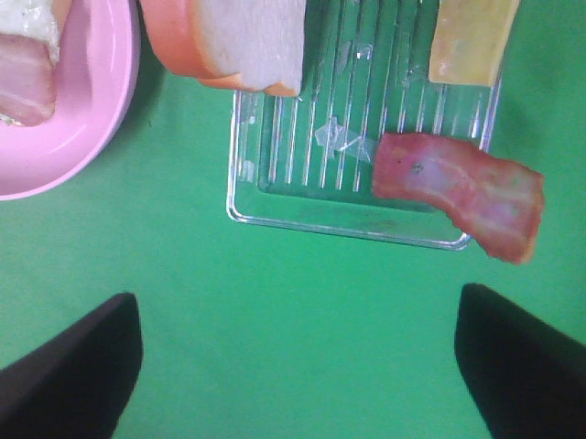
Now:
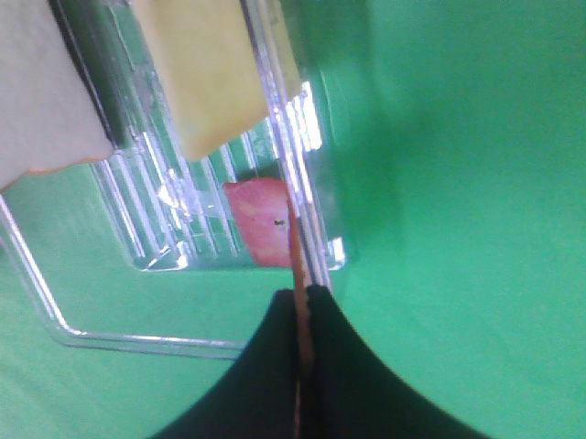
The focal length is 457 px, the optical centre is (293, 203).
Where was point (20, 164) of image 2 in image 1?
[288, 73]
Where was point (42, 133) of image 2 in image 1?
[297, 60]
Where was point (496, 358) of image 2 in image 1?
[513, 289]
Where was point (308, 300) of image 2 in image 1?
on the gripper
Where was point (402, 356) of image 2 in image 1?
[450, 284]
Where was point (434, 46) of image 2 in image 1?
[541, 83]
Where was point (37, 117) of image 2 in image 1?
[300, 47]
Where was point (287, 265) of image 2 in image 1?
[403, 200]
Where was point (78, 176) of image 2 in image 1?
[245, 106]
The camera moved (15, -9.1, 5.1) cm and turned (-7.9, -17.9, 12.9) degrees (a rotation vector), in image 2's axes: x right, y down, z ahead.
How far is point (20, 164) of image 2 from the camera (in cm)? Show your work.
Same point in image 1: (288, 73)
Lens distortion: small
Corrected for the turn = (288, 73) rotated by (7.9, 17.9, -12.9) degrees = (398, -17)
Disparity in x = 398 - 20 = 378 px
Pixels from centre = 398 - 293 = 105 px
Depth = (focal length * move right - pixels from centre * move ahead) / disparity = (457 * 15 - 105 * 5.1) / 378 = (6855 - 535.5) / 378 = 6319.5 / 378 = 16.7 cm
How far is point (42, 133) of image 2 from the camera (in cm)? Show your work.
Same point in image 1: (297, 60)
Lens distortion: small
Corrected for the turn = (297, 60) rotated by (7.9, 17.9, -12.9) degrees = (404, -35)
Disparity in x = 404 - 42 = 362 px
Pixels from centre = 404 - 293 = 111 px
Depth = (focal length * move right - pixels from centre * move ahead) / disparity = (457 * 15 - 111 * 5.1) / 362 = (6855 - 566.1) / 362 = 6288.9 / 362 = 17.4 cm
